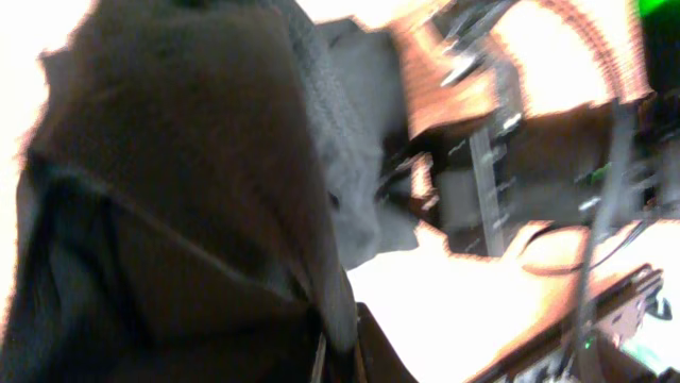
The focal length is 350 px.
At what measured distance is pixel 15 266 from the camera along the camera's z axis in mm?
199

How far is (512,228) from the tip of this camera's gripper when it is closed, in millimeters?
108

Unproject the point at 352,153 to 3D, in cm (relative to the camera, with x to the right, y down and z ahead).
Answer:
(0.7, -2.6, 23.4)

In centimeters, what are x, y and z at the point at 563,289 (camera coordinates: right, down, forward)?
(26.0, 11.4, 39.9)

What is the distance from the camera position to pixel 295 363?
0.197 ft

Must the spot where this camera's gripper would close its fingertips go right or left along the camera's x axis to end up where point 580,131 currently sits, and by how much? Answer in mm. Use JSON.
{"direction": "right", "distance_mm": 104}

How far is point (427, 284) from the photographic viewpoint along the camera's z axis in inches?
12.88

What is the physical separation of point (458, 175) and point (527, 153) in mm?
32

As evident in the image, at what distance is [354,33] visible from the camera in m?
0.229

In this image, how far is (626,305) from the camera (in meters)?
0.434

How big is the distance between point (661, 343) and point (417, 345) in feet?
1.392

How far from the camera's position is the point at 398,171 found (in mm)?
233

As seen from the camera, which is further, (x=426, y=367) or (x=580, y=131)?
(x=426, y=367)

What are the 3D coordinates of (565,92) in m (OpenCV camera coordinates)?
(0.201, -0.090, 0.306)

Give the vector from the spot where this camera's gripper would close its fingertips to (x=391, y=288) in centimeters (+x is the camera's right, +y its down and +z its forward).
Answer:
(4.7, 5.4, 21.8)

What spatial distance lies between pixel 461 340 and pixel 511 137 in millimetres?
283

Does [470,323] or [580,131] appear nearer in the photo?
[580,131]

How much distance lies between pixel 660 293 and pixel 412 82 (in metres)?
0.496

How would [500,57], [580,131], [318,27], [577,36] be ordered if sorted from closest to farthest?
1. [580,131]
2. [500,57]
3. [318,27]
4. [577,36]

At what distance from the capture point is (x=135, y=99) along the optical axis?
0.174 meters

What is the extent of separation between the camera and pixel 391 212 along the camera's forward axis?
0.248 m

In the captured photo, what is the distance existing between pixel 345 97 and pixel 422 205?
0.293ft

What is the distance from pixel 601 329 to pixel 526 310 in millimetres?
128

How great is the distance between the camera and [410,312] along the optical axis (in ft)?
1.088

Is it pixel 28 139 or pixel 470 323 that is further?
pixel 470 323

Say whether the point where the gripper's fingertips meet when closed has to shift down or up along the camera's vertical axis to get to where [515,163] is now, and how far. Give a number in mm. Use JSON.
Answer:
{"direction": "up", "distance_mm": 47}

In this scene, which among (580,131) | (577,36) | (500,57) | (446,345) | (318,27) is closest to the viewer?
(580,131)
